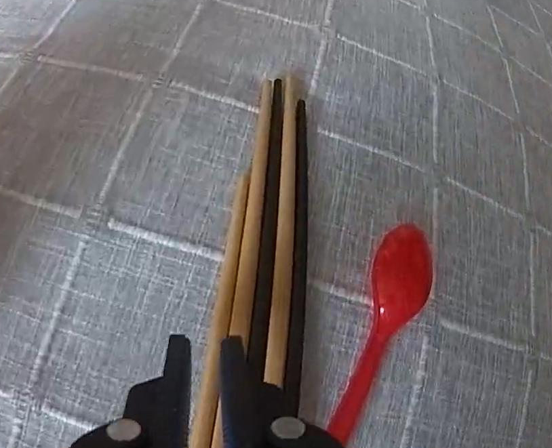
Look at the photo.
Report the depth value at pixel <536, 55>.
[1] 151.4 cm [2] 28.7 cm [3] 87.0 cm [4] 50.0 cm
[2] 28.7 cm
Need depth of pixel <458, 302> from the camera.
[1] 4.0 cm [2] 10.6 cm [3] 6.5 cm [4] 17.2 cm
[4] 17.2 cm
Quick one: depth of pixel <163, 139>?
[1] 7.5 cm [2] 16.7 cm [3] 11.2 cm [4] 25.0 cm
[2] 16.7 cm
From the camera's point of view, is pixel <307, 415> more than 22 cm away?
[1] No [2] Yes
[1] No
